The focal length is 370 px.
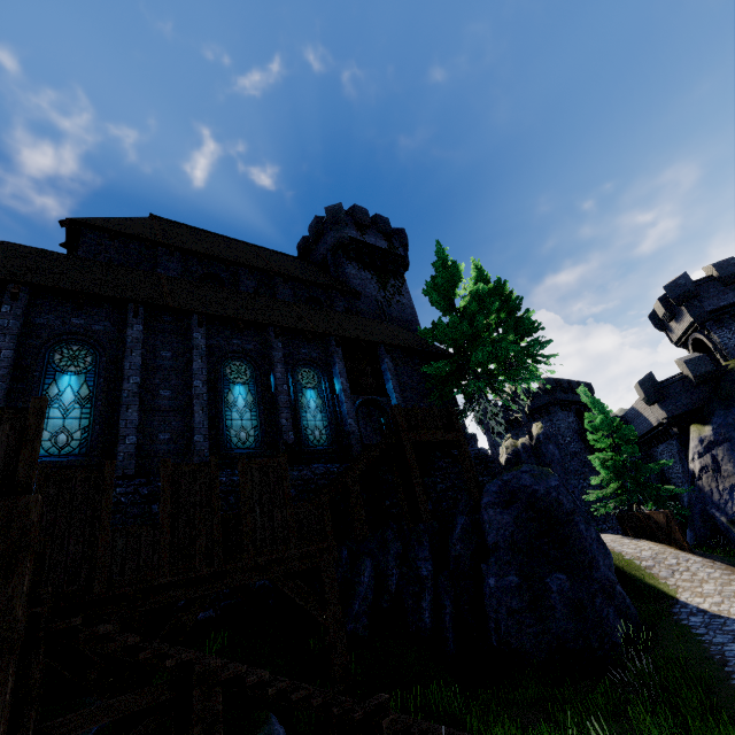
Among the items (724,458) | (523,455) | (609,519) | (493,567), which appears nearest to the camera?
(493,567)

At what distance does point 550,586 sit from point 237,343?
14069 mm

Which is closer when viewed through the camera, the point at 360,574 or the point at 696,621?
the point at 360,574

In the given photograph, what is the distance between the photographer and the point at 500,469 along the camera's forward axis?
1571cm

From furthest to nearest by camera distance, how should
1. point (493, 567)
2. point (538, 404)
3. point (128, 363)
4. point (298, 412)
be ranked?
point (538, 404) > point (298, 412) > point (493, 567) > point (128, 363)

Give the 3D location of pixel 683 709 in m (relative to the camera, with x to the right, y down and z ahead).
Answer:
(7.15, 7.72, 8.30)

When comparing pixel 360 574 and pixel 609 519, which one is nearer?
pixel 360 574

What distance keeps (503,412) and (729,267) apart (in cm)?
2586

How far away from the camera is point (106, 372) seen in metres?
11.4

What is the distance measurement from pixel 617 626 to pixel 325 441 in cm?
1164

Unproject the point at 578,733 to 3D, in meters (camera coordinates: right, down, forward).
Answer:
(4.56, 7.92, 7.96)

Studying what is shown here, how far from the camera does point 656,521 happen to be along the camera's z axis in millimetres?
20797

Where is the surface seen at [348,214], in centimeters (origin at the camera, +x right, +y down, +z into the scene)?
(-147, -1187, 2845)

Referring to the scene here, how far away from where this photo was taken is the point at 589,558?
1280cm

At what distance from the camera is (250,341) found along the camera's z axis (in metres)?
15.1

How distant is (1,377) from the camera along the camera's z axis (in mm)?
9672

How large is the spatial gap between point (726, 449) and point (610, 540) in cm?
885

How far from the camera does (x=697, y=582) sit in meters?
15.5

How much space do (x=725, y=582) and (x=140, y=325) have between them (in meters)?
24.5

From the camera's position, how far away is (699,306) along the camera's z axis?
1032 inches

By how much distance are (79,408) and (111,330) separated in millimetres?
2845

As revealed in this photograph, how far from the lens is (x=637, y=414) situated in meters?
32.9

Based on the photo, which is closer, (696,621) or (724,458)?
(696,621)
